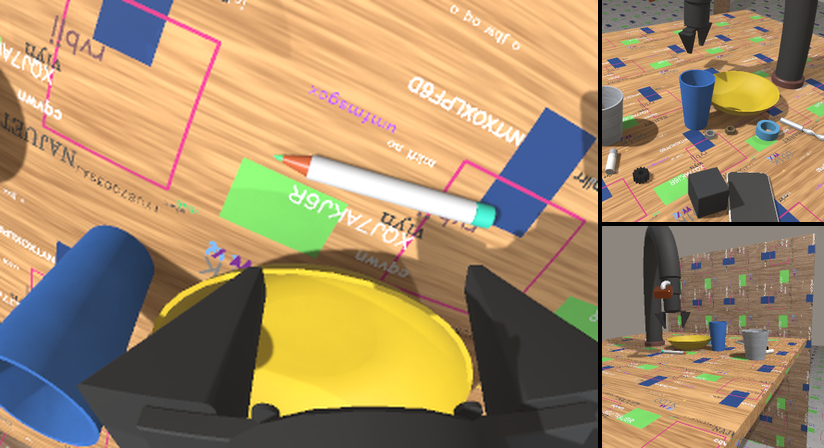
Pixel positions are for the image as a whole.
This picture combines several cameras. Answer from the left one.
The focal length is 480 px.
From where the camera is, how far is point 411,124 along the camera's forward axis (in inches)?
8.21

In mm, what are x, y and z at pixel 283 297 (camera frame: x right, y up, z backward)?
(-9, -42, -276)

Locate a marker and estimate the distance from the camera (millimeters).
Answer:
(391, 191), 217 millimeters

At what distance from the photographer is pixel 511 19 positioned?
0.569 ft

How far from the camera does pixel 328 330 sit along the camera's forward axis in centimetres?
28.9

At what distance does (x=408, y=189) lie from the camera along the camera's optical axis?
218 mm

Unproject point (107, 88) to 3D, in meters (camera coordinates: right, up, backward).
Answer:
(-0.097, 0.063, -0.220)

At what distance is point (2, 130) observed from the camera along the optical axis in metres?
0.245

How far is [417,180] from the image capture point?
8.86 inches

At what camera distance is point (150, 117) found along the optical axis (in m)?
0.226

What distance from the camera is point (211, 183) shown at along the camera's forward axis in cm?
24.3

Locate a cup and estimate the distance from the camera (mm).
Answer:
[67, 336], 199 mm

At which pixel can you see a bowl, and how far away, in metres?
(345, 342), 0.294 metres
